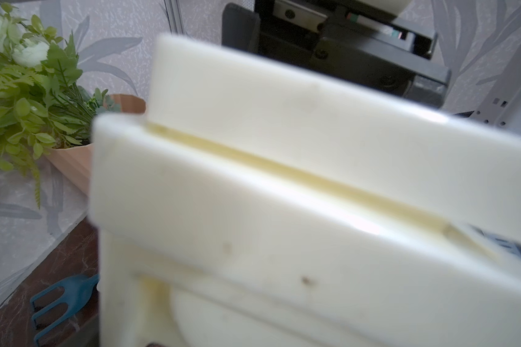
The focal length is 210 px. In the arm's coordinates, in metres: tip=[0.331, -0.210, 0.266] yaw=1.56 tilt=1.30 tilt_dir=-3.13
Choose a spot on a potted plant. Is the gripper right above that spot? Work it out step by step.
Potted plant: pixel (12, 95)
Where the gripper would land: (241, 298)
Gap right in the image ≈ -0.271 m
Gap up in the image ≈ 0.209 m
Image right, in the arm's axes = (cos(yaw), sin(yaw)) = (cos(1.56), sin(1.56)) = (0.011, 1.000)
Image up, in the arm's axes = (-sin(yaw), cos(yaw)) = (-1.000, 0.011)
Move = gap right * image right + gap up * image up = -0.271 * (0.011, 1.000) + 0.209 * (-1.000, 0.011) = (-0.212, -0.269) m
Target = tip + move = (0.331, -0.210) + (-0.212, -0.269) = (0.119, -0.479) m
Distance to move = sqrt((-0.212)^2 + (-0.269)^2) = 0.342 m
Lined up (within 0.02 m)? 0.342 >= 0.02, so no
